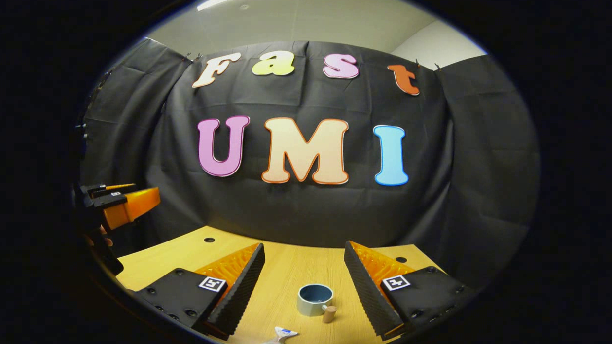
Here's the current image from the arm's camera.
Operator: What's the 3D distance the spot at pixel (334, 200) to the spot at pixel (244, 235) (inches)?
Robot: 18.5 inches
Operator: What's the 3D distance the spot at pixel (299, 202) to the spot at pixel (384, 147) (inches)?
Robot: 17.7 inches
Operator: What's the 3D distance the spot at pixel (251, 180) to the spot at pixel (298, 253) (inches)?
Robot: 15.8 inches
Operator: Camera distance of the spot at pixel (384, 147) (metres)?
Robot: 0.612 metres
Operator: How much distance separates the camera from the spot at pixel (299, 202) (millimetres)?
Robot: 640 millimetres
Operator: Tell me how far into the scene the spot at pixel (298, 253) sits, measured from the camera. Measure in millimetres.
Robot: 569 millimetres
